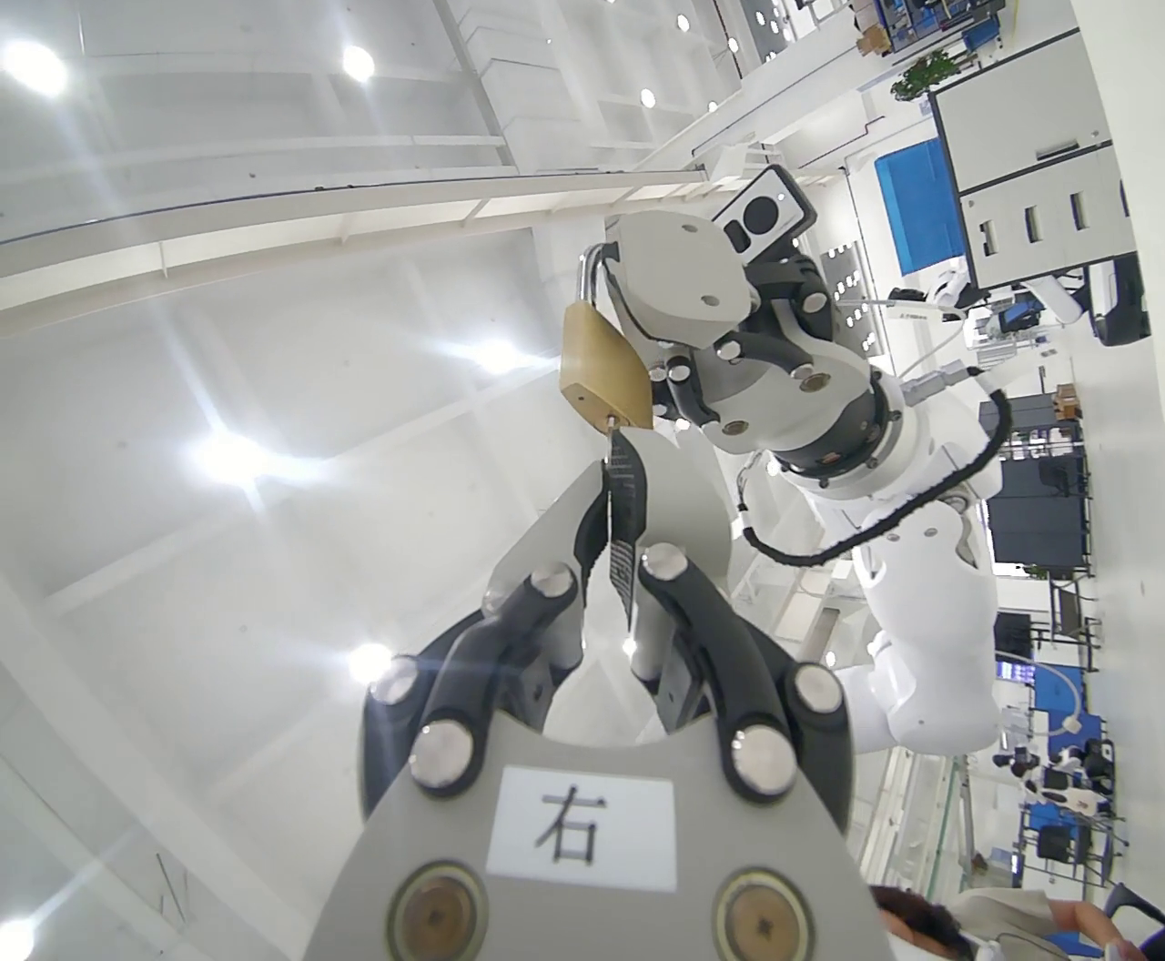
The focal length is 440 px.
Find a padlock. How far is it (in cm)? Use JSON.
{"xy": [604, 381], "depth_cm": 14.4}
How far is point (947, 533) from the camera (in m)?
0.303
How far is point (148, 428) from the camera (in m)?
1.917
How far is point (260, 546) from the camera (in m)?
2.175
